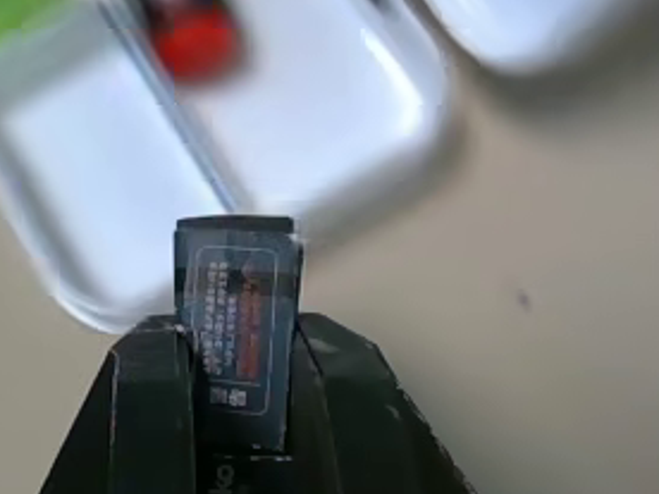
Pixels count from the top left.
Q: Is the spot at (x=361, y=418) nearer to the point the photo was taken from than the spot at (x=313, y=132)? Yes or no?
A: yes
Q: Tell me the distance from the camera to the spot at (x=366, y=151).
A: The spot at (x=366, y=151) sits about 0.187 m away.
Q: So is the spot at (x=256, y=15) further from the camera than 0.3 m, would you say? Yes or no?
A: no
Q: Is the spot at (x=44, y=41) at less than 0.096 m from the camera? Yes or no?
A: no
